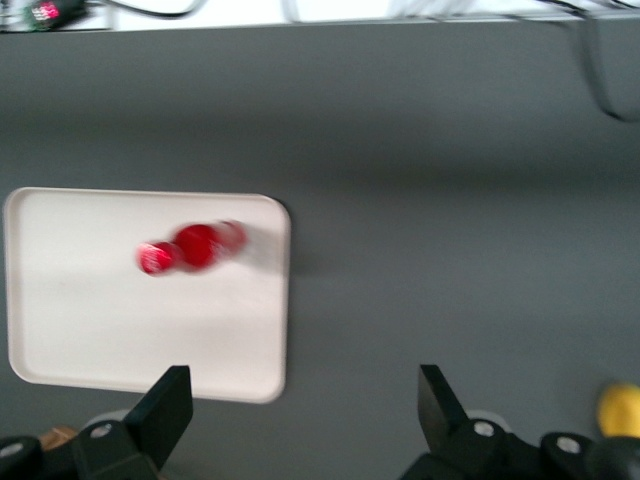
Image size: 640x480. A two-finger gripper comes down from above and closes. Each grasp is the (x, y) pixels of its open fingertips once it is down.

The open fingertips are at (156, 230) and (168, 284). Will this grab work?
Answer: Yes

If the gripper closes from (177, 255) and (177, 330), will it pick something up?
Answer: No

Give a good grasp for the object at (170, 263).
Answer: [[168, 225], [186, 284]]

